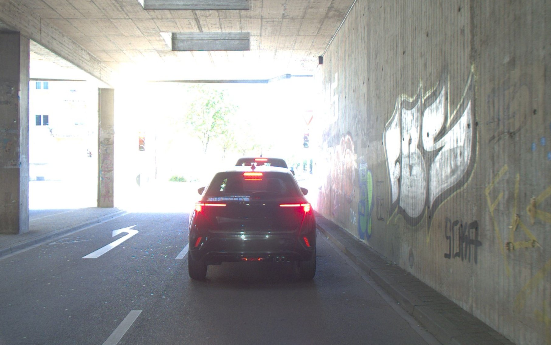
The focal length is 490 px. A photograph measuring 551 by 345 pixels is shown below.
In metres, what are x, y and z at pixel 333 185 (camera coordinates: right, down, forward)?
(1.61, 0.35, 13.81)

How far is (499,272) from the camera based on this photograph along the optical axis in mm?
4544

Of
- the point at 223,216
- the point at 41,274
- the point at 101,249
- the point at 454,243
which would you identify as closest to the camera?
the point at 454,243

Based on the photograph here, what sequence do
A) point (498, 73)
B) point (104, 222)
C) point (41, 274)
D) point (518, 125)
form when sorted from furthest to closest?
point (104, 222), point (41, 274), point (498, 73), point (518, 125)

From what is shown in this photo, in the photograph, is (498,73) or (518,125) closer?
(518,125)

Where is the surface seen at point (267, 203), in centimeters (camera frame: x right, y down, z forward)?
(-11, 38, 636)

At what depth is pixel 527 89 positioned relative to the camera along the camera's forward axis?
404 centimetres

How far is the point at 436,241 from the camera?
19.9ft

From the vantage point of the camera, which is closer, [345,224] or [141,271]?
[141,271]

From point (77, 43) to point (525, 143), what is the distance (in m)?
12.5

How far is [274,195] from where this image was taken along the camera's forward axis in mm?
6524

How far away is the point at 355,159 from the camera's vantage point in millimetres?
10777

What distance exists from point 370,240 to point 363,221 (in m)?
0.69

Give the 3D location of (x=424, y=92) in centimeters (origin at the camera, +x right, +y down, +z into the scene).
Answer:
(195, -100, 645)

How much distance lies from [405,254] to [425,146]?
5.37ft

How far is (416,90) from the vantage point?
22.3 ft

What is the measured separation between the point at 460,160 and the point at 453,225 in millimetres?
712

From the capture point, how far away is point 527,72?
4046mm

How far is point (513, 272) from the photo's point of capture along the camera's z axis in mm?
4283

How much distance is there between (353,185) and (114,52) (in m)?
8.24

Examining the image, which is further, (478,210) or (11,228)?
(11,228)

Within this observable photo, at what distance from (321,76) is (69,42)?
24.9 feet

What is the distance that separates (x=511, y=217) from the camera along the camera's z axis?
14.2ft
